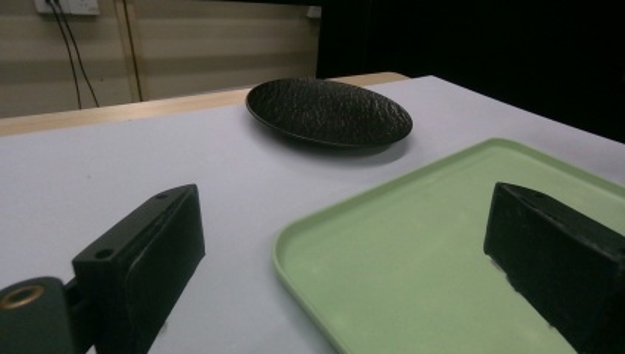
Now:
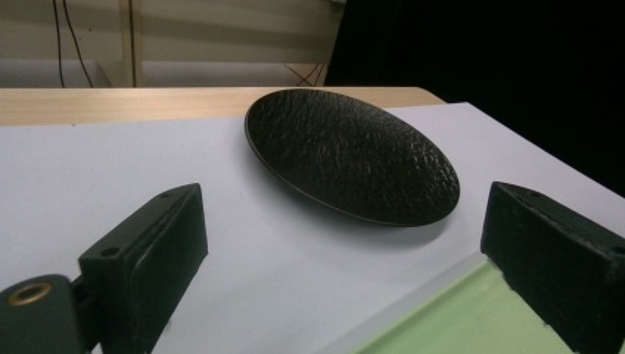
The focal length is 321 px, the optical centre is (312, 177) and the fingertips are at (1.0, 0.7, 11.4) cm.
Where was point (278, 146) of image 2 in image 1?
[272, 115]
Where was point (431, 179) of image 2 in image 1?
[391, 123]
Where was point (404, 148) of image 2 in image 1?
[370, 108]
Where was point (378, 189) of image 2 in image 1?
[350, 134]
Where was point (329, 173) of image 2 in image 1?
[312, 128]
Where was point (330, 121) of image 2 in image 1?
[311, 98]
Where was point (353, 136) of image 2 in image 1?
[329, 105]
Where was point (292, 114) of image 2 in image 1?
[280, 96]
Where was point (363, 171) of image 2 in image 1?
[338, 125]
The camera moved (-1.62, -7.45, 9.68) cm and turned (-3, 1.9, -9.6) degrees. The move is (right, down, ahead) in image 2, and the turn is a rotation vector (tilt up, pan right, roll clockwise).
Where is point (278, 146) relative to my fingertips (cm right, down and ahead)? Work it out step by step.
Same point in image 1: (272, 115)
Lens distortion: small
Corrected for the turn = (272, 115) rotated by (3, -1.9, 9.6) degrees = (273, 90)
Shift in y = 90 - 146 = -56 px
Pixels from centre = 90 - 177 = -87 px
Depth = (focal length · move down - pixels from centre · move ahead) / shift = (321 · (-7.45) - (-87) · 9.68) / (-56) = (-2391.45 - (-842.16)) / (-56) = -1549.29 / (-56) = 27.7 cm
Right of the camera = (x - centre x) · depth / focal length = (278 - 312) · 27.7 / 321 = -2.9 cm
Down from the camera = (y - centre y) · depth / focal length = (146 - 177) · 27.7 / 321 = -2.7 cm
From the fingertips = (right, down, depth) - fingertips = (-2.9, -2.7, 27.7) - (1.0, 0.7, 11.4) = (-3.9, -3.4, 16.3) cm
If I closed now, would that point be between the fingertips? no
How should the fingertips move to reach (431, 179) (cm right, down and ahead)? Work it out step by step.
Same point in image 1: (391, 123)
Lens distortion: small
Corrected for the turn = (391, 123) rotated by (3, -1.9, 9.6) degrees = (390, 119)
Shift in y = 119 - 179 = -60 px
Pixels from centre = 119 - 177 = -58 px
Depth = (focal length · move down - pixels from centre · move ahead) / shift = (321 · (-7.45) - (-58) · 9.68) / (-60) = (-2391.45 - (-561.44)) / (-60) = -1830.01 / (-60) = 30.5 cm
Right of the camera = (x - centre x) · depth / focal length = (431 - 312) · 30.5 / 321 = 11.3 cm
Down from the camera = (y - centre y) · depth / focal length = (179 - 177) · 30.5 / 321 = 0.2 cm
From the fingertips = (right, down, depth) - fingertips = (11.3, 0.2, 30.5) - (1.0, 0.7, 11.4) = (10.3, -0.5, 19.1) cm
If I closed now, would that point be between the fingertips? no
